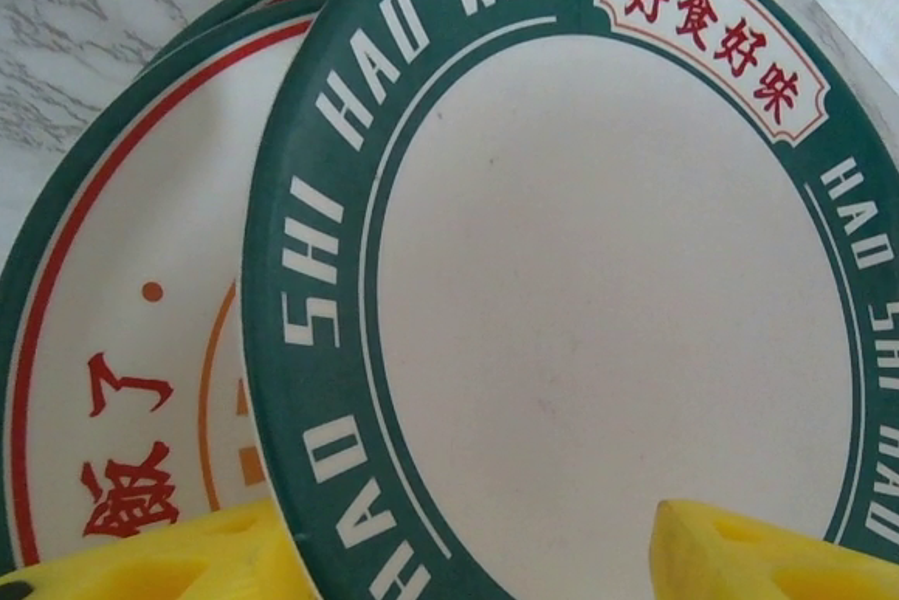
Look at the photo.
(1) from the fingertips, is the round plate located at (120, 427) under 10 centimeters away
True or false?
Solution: True.
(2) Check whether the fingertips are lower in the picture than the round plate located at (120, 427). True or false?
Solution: True.
